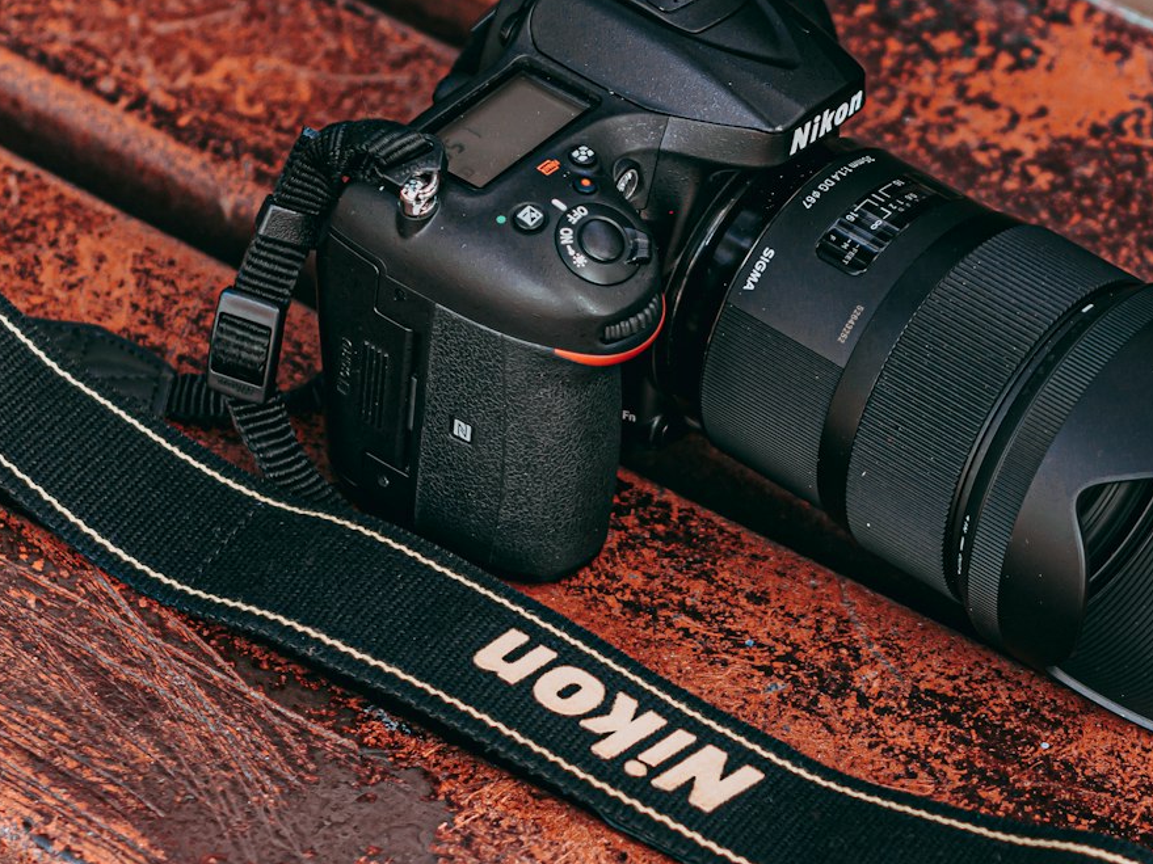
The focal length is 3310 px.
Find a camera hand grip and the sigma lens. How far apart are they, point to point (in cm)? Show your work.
Camera hand grip: at (514, 451), depth ≈ 68.6 cm
Sigma lens: at (1004, 424), depth ≈ 68.2 cm
Gap in the image plane ≈ 10.1 cm
Depth gap = 68.6 - 68.2 = 0.4 cm
Total distance = sqrt(gap in the image plane^2 + depth gap^2) = sqrt(10.1^2 + 0.4^2) = 10.1 cm
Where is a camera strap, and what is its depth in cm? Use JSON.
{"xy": [495, 665], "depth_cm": 68.9}
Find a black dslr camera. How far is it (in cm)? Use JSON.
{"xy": [794, 325], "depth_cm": 69.8}
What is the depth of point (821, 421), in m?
0.700
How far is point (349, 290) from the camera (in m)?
0.679
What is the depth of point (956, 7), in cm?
84.2
